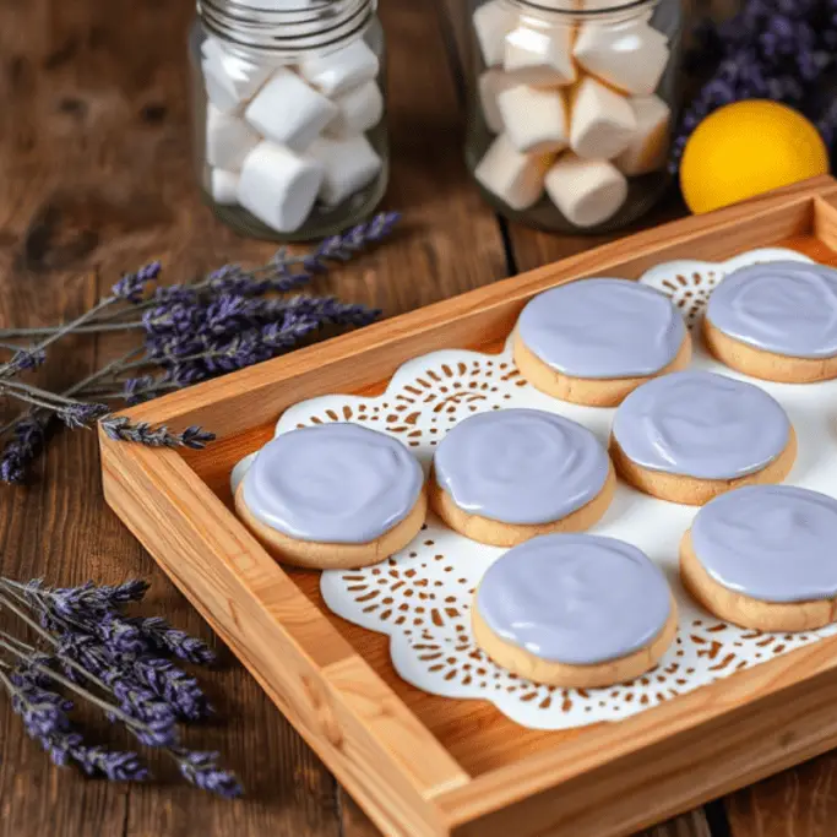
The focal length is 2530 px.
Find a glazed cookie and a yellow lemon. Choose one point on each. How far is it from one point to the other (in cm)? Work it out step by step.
Glazed cookie: pixel (574, 613), depth ≈ 78.7 cm
Yellow lemon: pixel (748, 153), depth ≈ 100.5 cm
Gap in the image plane ≈ 17.8 cm
Depth gap = 100.5 − 78.7 = 21.8 cm
Total distance = √(gap in the image plane² + depth gap²) = √(17.8² + 21.8²) = 28.1 cm
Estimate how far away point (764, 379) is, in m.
0.912
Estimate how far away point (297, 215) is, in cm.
101.1
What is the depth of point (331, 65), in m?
0.980
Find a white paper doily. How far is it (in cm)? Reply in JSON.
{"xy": [706, 643], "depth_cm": 80.1}
